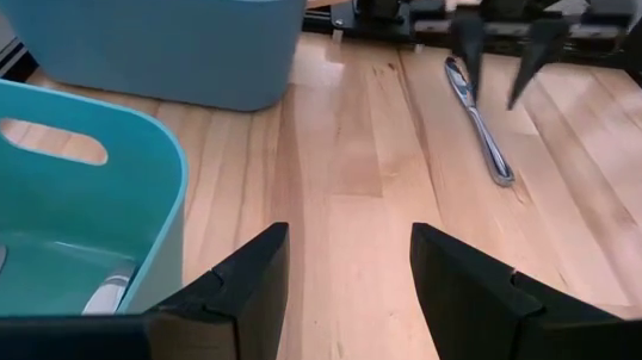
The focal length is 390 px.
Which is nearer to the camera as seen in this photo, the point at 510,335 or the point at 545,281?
the point at 510,335

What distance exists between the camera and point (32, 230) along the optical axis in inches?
9.64

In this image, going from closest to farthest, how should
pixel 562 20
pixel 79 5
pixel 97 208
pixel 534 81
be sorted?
pixel 97 208 → pixel 79 5 → pixel 562 20 → pixel 534 81

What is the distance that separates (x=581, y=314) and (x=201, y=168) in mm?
292

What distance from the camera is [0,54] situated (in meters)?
0.36

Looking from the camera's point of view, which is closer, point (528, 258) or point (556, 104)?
point (528, 258)

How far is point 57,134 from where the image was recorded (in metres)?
0.32

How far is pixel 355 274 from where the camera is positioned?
0.883 feet

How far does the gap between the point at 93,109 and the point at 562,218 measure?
0.35m

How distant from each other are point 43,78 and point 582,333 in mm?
448

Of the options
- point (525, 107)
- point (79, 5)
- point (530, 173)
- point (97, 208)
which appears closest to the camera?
point (97, 208)

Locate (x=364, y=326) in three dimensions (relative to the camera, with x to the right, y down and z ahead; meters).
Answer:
(0.027, 0.092, 0.245)

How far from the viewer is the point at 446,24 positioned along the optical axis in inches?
14.50

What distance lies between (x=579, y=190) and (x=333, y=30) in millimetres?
323

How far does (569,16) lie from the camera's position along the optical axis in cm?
32.3

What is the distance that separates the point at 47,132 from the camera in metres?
0.32

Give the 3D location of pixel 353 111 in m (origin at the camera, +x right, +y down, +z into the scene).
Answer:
(0.033, -0.070, 0.393)

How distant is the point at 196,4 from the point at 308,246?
0.19 m

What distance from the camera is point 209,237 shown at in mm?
273

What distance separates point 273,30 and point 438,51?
0.28 metres

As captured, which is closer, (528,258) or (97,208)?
(97,208)

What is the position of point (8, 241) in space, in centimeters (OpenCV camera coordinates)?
(-20.0, 3.9, 24.3)

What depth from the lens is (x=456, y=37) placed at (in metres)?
0.35
